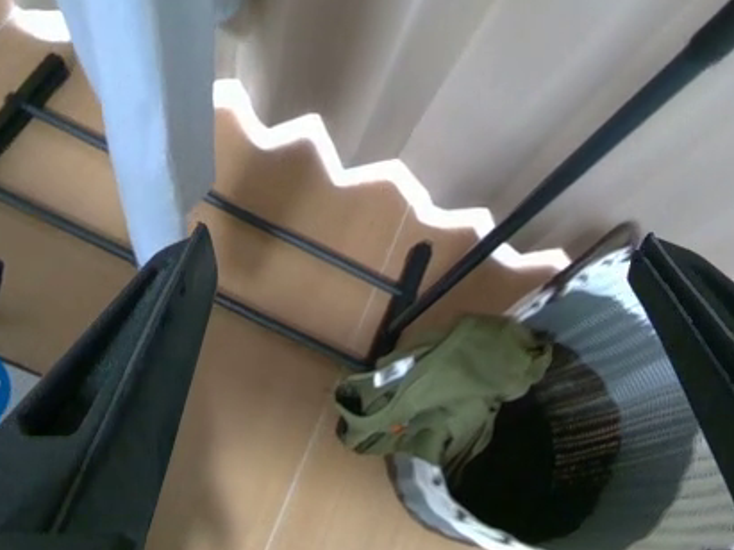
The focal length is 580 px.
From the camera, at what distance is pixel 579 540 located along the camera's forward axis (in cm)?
78.7

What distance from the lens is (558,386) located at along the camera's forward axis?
1.022 meters

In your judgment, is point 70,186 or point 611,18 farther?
point 70,186

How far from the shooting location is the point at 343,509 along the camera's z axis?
91.8 cm

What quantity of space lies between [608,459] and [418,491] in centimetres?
38.8

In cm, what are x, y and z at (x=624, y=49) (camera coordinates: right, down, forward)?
(32.5, -28.5, 72.8)

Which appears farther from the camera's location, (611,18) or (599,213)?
(599,213)

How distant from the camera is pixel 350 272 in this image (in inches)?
39.58

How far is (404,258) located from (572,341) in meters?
0.337

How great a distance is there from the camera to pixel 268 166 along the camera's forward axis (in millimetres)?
1078

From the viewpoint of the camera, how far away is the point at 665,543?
0.647 metres

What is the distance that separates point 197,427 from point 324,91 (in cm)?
58.8

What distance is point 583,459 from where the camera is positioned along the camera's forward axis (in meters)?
0.975

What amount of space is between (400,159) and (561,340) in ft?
1.429

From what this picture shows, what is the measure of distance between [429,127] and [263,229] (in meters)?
0.330

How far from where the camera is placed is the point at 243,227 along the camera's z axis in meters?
1.021

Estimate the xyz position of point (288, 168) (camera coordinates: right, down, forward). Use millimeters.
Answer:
(-144, -195, 1086)

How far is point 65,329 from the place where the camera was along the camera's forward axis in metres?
0.874

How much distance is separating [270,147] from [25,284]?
0.465 metres

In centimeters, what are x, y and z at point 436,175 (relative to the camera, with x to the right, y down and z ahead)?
(13.1, -18.5, 109.8)

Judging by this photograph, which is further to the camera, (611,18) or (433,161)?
(433,161)
